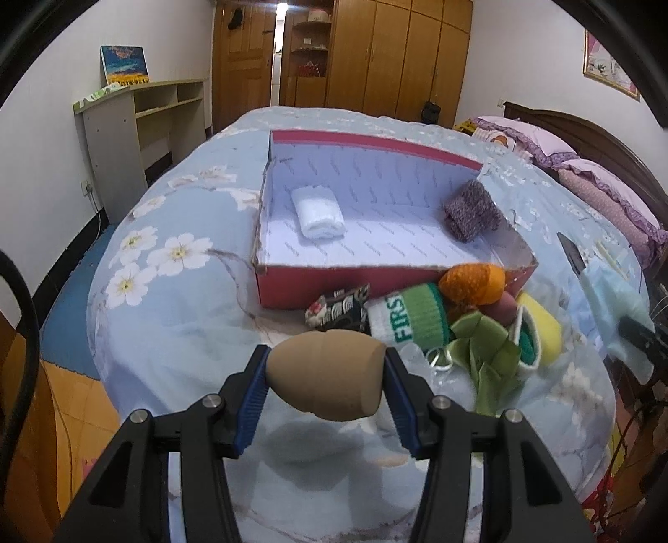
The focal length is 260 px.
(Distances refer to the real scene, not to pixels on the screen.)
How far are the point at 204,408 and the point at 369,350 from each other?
6.4cm

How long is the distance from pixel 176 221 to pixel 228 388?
240mm

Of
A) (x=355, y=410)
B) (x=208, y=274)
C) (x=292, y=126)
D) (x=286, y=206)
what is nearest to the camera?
(x=355, y=410)

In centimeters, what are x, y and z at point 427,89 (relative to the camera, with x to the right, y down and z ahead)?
(112.0, -216.4, 233.1)

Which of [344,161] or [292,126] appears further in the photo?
[292,126]

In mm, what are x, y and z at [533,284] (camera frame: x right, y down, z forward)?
(252, 13, 253)

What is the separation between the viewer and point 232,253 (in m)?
0.224

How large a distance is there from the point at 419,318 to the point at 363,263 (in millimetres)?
97

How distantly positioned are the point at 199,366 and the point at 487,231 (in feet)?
1.136

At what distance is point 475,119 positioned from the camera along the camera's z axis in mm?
1399

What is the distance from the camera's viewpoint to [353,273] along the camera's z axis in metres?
0.172

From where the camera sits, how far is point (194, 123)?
165.5 centimetres

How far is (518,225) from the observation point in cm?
37.0

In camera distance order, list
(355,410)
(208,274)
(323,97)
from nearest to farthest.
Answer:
1. (355,410)
2. (208,274)
3. (323,97)

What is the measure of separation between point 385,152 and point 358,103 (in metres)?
2.819

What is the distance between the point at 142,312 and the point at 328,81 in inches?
117.58

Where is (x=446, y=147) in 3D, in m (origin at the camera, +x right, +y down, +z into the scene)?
(0.425, -0.469, 0.825)

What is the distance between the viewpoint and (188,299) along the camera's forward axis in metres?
0.181

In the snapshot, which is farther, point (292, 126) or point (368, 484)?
point (292, 126)

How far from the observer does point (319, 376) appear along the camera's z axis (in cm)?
8.8

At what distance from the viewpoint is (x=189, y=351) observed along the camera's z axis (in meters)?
0.152

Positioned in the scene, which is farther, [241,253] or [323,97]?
[323,97]

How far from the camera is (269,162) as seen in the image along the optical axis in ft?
0.843
